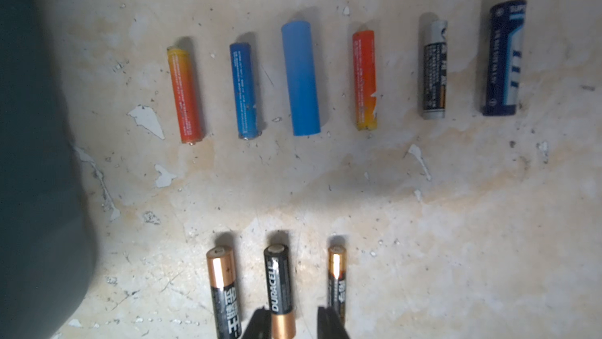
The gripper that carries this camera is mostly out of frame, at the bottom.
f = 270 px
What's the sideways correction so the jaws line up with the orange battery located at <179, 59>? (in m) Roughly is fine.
Left: 0.05 m.
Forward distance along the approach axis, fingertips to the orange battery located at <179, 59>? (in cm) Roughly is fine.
Approx. 7 cm.
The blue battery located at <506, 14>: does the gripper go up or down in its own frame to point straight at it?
Up.
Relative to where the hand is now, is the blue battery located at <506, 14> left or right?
Right.
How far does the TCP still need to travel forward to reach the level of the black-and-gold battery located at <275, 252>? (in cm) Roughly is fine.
Approx. 5 cm.
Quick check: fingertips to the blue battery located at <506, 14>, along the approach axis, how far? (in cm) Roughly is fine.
Approx. 8 cm.
